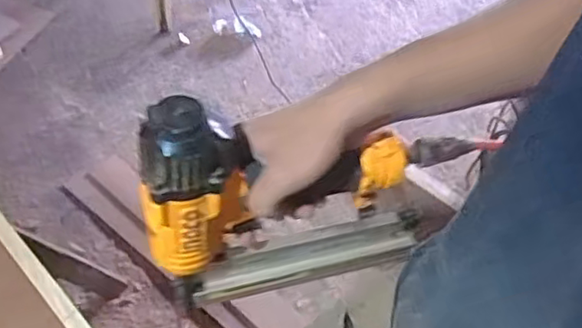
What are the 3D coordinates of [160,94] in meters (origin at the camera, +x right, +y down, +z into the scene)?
(-0.405, -0.215, 1.910)

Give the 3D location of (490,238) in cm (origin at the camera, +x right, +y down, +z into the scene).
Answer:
(11.9, 4.4, 37.0)

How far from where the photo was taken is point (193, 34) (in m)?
2.042

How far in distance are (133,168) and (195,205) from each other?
1.319 metres

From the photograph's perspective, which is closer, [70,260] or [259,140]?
[259,140]

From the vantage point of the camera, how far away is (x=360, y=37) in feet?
6.952

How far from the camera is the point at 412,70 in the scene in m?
0.434

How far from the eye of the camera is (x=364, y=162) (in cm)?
47.6

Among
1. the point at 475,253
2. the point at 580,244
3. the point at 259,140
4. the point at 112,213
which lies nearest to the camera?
the point at 580,244

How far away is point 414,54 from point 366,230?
189 millimetres

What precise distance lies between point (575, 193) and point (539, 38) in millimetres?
149

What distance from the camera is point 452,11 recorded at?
2231 mm

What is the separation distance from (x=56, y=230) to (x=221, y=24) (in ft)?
2.931

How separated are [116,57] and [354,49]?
2.574 ft

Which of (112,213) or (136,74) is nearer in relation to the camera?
(112,213)

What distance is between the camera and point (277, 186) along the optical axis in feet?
1.422

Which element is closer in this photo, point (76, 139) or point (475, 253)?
point (475, 253)

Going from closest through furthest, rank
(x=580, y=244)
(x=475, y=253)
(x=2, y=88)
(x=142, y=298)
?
(x=580, y=244), (x=475, y=253), (x=142, y=298), (x=2, y=88)

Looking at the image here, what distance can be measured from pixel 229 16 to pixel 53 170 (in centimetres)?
80.4

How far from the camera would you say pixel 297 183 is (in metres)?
0.434

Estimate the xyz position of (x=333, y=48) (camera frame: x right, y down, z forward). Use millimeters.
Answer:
(141, -385, 2072)

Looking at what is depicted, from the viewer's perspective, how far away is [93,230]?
1.578 meters

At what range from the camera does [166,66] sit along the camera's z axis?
195.5 cm
